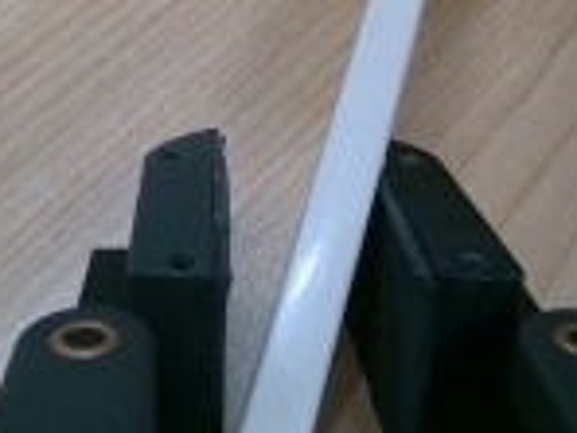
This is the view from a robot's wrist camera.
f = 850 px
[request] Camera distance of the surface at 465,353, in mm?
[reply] Roughly 76 mm.
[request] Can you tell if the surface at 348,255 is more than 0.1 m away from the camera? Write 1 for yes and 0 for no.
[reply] 0
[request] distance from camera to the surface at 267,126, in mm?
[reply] Estimated at 127 mm.
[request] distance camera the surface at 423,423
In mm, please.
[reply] Maybe 78 mm.
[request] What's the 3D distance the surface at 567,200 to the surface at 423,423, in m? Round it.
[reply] That's roughly 0.06 m.
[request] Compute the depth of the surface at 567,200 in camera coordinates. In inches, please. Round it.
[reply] Estimated at 5 in.
